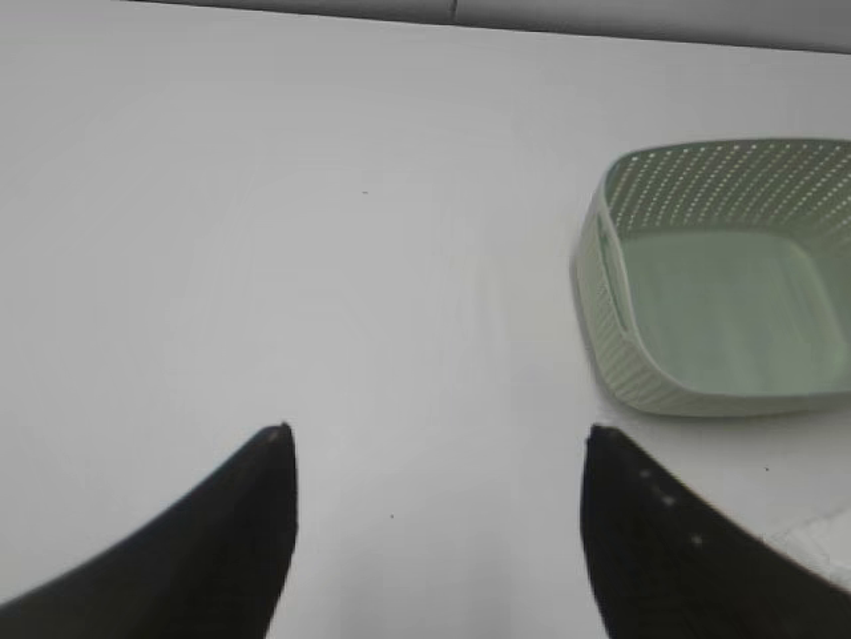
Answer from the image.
Relative to the end effector, the basket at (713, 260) falls on the right.
Along the tool axis, the basket sits beyond the tool tip by 14.7 in.
